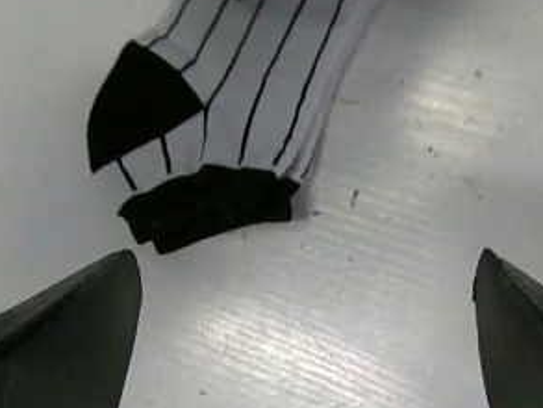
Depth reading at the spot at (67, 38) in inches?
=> 13.0 inches.
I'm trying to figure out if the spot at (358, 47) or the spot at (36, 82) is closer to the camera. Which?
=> The spot at (358, 47).
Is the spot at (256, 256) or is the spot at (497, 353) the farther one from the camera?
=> The spot at (256, 256).
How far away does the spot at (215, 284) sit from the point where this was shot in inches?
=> 11.5 inches.
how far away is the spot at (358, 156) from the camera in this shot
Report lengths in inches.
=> 10.6 inches.
